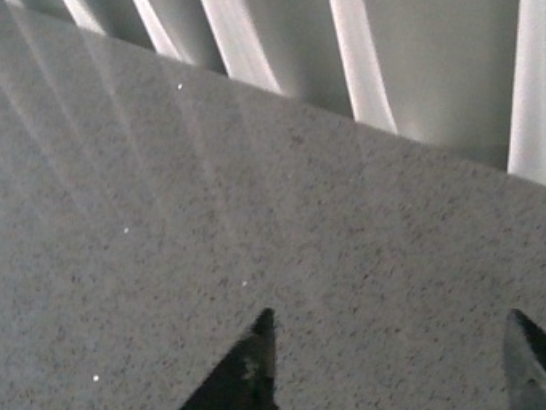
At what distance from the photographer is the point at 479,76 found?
1.358 feet

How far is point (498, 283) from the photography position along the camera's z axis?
37.0cm

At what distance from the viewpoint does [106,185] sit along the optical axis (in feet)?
1.734

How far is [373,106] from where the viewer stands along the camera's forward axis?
0.481 m

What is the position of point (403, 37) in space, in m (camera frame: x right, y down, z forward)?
(0.087, -0.111, 0.414)

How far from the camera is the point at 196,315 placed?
0.410m

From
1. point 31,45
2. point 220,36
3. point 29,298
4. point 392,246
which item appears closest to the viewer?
point 392,246

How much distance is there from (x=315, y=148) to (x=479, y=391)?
0.230m

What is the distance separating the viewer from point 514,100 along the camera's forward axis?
382 mm

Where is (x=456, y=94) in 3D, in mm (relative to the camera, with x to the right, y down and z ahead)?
(128, -77, 433)

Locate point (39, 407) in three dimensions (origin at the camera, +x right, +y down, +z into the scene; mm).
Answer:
(-137, 119, 393)

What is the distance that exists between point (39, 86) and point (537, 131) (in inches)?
20.06

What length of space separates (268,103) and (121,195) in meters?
0.146

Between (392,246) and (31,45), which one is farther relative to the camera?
(31,45)

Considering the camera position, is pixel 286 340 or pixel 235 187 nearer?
pixel 286 340

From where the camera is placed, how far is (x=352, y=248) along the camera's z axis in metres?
0.419

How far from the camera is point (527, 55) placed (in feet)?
1.118

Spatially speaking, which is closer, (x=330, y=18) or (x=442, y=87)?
(x=442, y=87)

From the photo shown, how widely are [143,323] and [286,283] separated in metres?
0.094

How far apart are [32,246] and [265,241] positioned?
185 mm

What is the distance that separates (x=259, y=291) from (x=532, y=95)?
8.10 inches

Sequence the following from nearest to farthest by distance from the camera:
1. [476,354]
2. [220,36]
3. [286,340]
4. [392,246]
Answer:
[476,354]
[286,340]
[392,246]
[220,36]

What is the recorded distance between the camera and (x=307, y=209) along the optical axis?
0.452m
